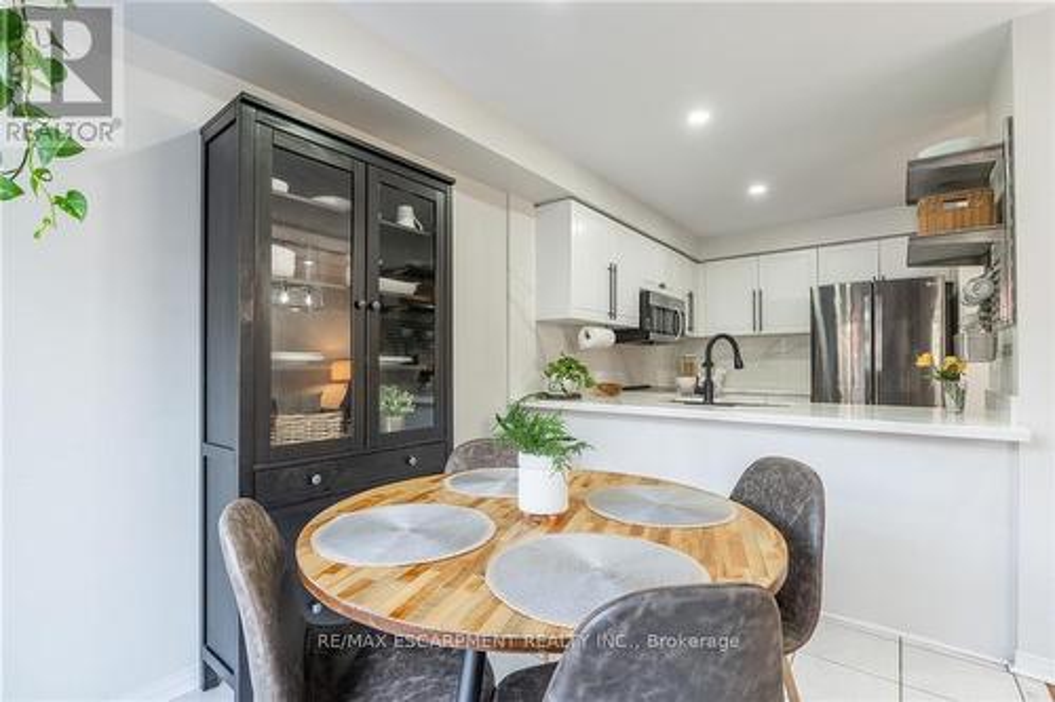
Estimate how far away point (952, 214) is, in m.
2.123
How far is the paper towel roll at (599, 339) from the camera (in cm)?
351.0
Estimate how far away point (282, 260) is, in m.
1.770
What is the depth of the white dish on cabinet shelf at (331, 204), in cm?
193.9
